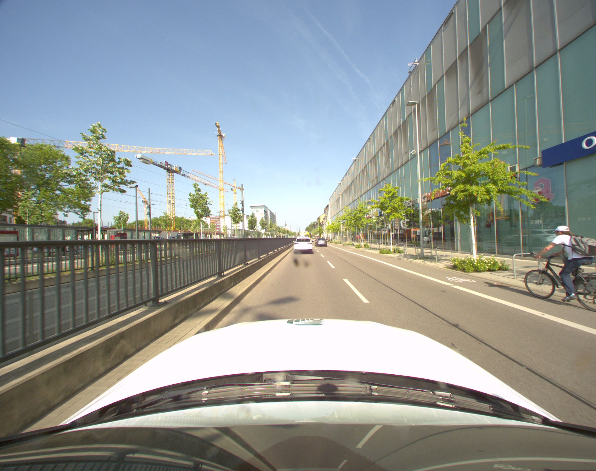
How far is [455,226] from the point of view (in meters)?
16.5

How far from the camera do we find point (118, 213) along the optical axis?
30.0 meters

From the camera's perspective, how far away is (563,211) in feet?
31.4

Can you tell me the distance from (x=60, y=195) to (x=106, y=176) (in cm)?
4595

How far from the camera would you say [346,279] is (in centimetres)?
798

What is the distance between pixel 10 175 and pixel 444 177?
6212cm

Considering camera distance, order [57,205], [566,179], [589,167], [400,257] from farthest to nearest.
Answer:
1. [57,205]
2. [400,257]
3. [566,179]
4. [589,167]

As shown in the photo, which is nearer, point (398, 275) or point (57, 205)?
point (398, 275)

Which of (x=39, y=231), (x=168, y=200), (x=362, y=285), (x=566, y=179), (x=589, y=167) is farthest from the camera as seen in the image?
(x=168, y=200)

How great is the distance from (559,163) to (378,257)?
31.9ft

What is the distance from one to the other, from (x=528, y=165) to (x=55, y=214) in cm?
5419

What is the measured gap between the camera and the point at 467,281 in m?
7.60

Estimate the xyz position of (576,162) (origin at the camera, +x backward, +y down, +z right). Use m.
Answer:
(-9.10, -2.89, 11.20)

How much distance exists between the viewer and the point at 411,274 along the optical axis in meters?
9.04

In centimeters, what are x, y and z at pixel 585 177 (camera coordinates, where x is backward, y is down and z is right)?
(-885, -223, 1124)

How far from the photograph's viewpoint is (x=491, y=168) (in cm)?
861

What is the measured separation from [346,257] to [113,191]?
14.2 m

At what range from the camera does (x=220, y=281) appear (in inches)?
213

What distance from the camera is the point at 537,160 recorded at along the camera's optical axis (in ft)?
34.8

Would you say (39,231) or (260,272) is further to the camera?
(39,231)

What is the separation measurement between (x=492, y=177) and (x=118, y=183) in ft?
53.1

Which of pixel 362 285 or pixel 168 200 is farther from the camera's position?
pixel 168 200

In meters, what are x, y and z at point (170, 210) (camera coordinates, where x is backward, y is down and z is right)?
(-78.76, -8.15, -46.45)
